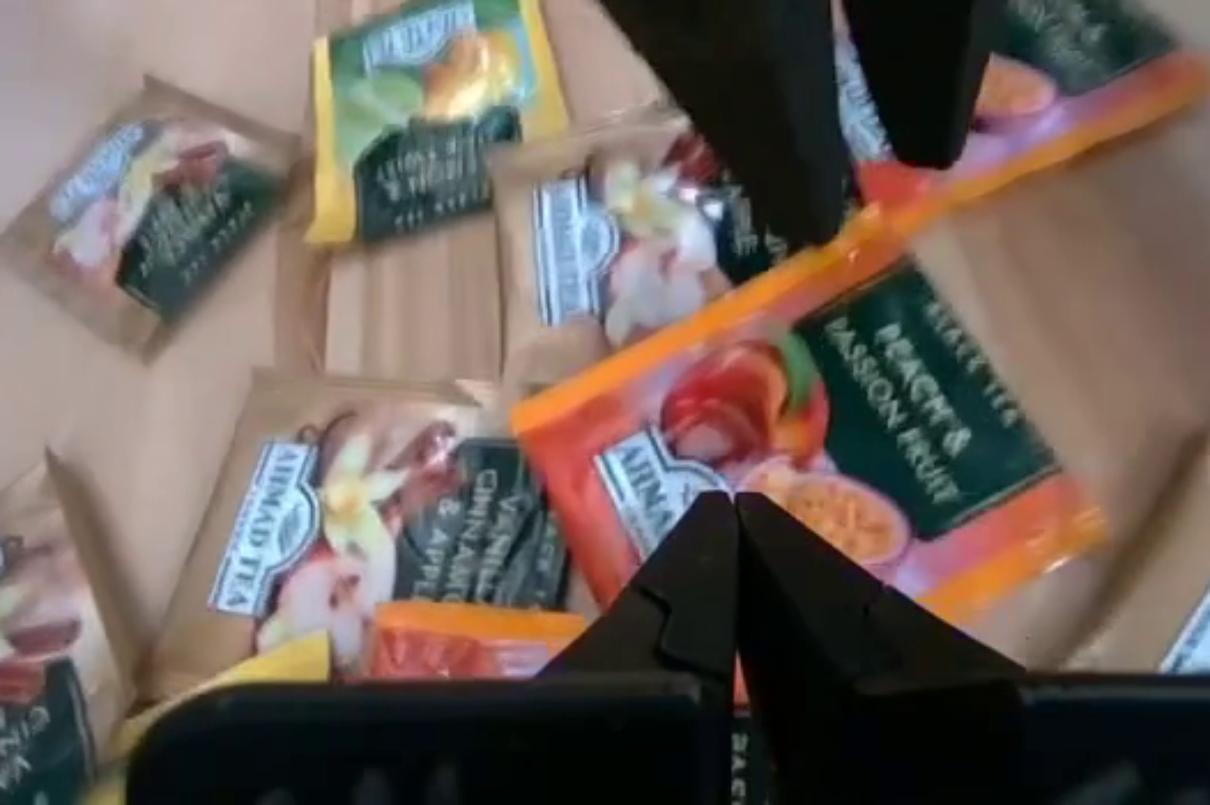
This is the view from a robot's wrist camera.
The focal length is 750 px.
If the photo were a map with north at the top, would the red-orange packet seen at (x=820, y=399) be south of the lime-green packet seen at (x=435, y=77)?
yes
If the brand logo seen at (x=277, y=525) were spun around to face directly away from the red-orange packet seen at (x=820, y=399), which side of the picture would it be facing, right or left?
left
If the screen darkens row by row starting at the bottom, which of the brand logo or the lime-green packet seen at (x=435, y=77) goes dark first?
the brand logo
To touch the red-orange packet seen at (x=820, y=399), would the camera have to travel farther than the lime-green packet seen at (x=435, y=77) is from it?
no
Wedging a spacer between the red-orange packet seen at (x=820, y=399) and the brand logo, should it be placed just right or left of the brand logo in the image?
right
